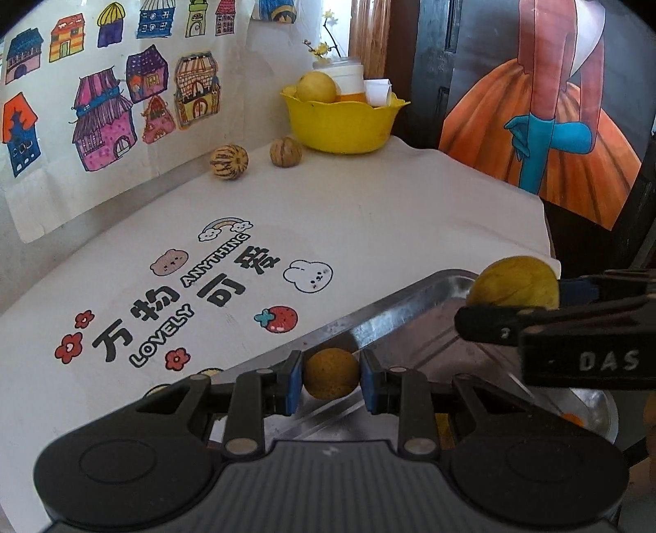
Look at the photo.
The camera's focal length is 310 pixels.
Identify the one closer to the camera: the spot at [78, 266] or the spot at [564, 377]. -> the spot at [564, 377]
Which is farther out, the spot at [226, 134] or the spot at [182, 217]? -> the spot at [226, 134]
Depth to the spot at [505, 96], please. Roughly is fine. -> about 55 cm
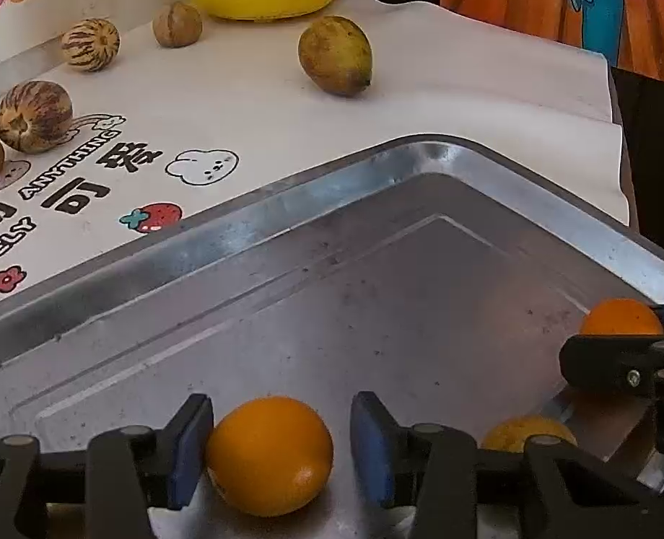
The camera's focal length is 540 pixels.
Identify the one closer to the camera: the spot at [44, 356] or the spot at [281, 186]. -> the spot at [44, 356]
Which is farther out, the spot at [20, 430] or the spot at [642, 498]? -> the spot at [20, 430]
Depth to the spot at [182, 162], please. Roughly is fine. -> about 30 cm
